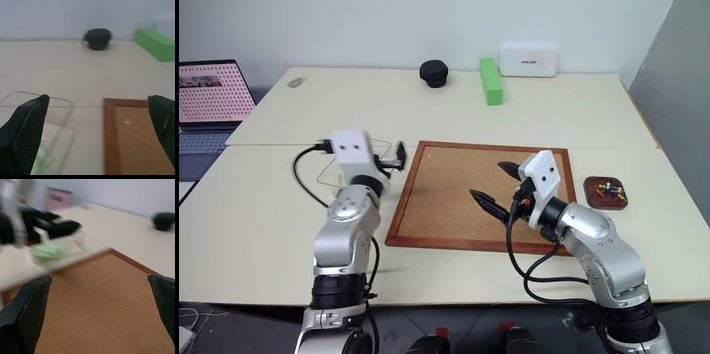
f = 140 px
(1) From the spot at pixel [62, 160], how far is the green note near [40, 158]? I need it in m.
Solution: 0.026 meters
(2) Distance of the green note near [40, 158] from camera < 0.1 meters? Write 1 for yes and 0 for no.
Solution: 0
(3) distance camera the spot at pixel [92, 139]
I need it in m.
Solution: 0.203 meters
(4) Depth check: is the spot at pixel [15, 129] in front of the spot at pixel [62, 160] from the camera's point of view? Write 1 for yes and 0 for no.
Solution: 1
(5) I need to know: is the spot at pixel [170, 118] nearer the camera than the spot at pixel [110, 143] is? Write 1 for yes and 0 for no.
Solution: 1
